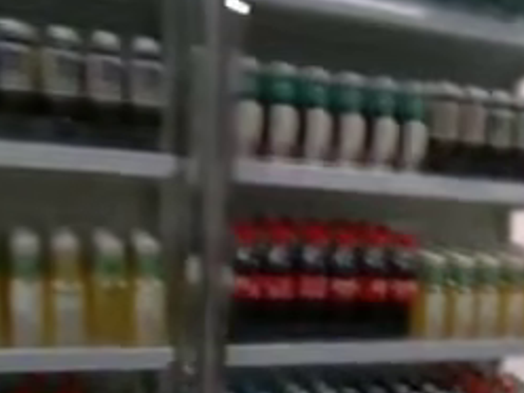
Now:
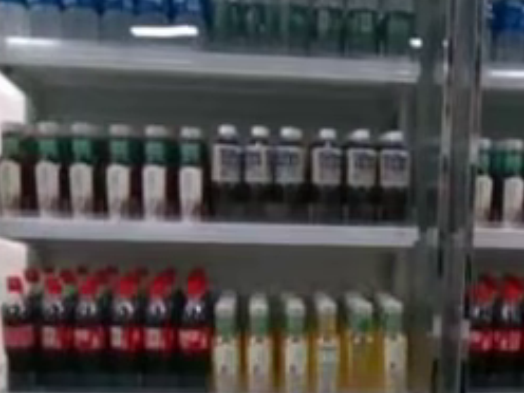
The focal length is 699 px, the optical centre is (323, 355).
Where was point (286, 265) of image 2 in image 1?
[18, 192]
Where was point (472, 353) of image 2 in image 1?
[236, 301]
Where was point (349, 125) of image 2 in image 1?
[90, 25]
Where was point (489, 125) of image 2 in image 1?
[255, 44]
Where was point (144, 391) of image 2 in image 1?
out of view
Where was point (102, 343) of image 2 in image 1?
out of view
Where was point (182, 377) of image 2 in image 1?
out of view
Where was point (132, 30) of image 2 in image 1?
out of view
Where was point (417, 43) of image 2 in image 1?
out of view
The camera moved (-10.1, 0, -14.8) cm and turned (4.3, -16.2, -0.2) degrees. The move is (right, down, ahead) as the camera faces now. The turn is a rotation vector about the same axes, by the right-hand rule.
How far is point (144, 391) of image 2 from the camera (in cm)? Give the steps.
Same point in image 1: out of view, so can't triangulate
Depth: about 145.4 cm
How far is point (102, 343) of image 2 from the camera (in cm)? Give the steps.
Same point in image 1: out of view, so can't triangulate
Depth: about 144.8 cm
